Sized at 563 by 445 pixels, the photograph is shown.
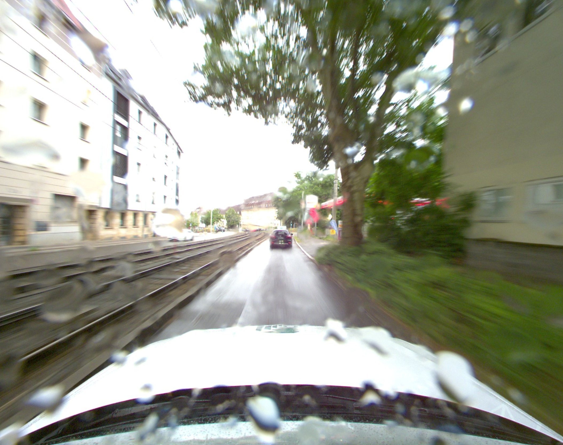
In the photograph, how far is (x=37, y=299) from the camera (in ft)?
16.8

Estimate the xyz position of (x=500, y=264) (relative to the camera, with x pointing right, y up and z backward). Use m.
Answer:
(6.30, -1.20, -7.62)

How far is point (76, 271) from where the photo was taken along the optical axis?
8631mm

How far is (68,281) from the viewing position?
22.2 ft

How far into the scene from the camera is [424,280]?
176 inches

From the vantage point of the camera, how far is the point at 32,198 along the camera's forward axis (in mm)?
16825

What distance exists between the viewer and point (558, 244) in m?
6.16

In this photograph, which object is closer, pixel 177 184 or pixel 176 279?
pixel 176 279

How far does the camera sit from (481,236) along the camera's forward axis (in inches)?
356

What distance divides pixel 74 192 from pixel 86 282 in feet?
60.1

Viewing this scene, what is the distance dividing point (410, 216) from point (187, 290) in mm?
10015

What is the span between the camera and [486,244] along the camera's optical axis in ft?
26.8

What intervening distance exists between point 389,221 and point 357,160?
681 centimetres

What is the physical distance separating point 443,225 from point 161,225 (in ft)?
120

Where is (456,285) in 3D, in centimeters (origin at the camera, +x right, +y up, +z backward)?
(257, -93, -387)

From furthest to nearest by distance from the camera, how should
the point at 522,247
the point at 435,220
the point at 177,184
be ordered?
the point at 177,184, the point at 435,220, the point at 522,247

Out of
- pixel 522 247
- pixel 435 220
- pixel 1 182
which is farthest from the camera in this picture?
pixel 1 182

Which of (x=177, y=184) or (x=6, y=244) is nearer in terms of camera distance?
(x=6, y=244)

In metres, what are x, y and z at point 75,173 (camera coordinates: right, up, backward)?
(-16.82, 3.93, -20.56)

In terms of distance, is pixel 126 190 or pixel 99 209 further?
pixel 126 190

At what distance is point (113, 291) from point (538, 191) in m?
12.1

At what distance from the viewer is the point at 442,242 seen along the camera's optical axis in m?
9.89

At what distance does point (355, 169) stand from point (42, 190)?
2107 cm
